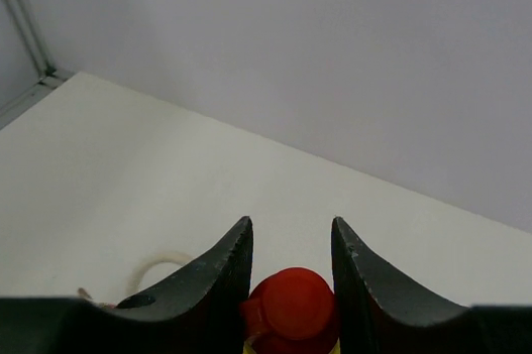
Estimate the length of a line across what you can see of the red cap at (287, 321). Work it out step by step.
Real size: about 2.7 cm
Endpoints: (251, 340), (333, 299)
Size in pixels = sqrt((333 - 251)^2 + (340 - 299)^2) = 92 px
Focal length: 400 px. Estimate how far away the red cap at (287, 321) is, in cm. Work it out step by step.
Distance from the camera = focal length * real size / size in pixels = 400 * 2.7 / 92 = 11.7 cm
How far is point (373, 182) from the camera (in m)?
0.724
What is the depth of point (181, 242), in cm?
59.9
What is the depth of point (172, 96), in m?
0.780
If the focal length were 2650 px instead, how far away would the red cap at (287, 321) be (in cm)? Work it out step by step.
Distance from the camera = focal length * real size / size in pixels = 2650 * 2.7 / 92 = 77.8 cm
